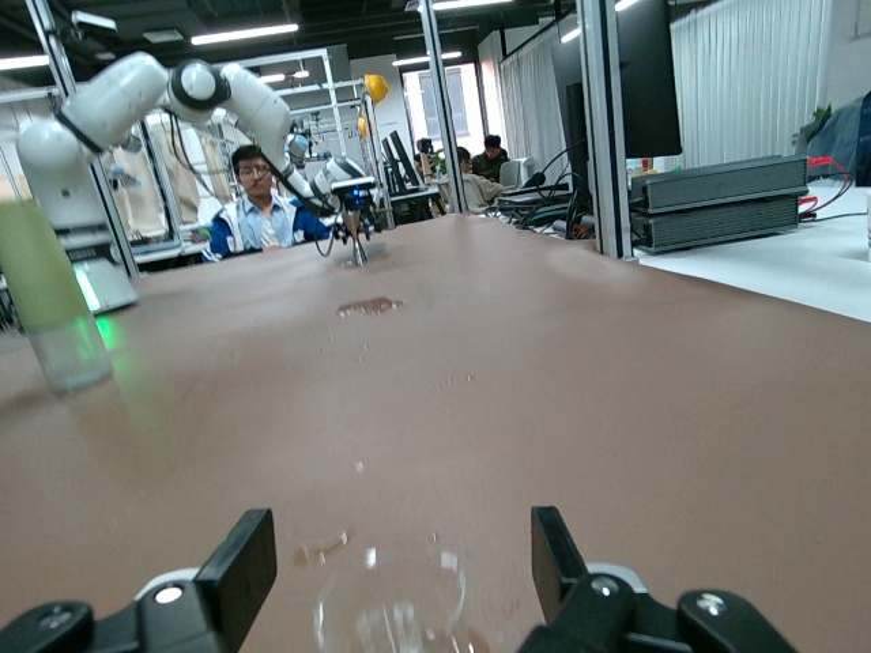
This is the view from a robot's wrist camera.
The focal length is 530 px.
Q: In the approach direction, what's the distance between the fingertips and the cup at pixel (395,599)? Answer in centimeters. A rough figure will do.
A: Around 8 centimeters to go.
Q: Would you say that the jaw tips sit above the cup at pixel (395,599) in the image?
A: Yes.
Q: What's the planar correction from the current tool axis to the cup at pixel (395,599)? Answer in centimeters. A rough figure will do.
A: Move 1 centimeter left and 8 centimeters down.
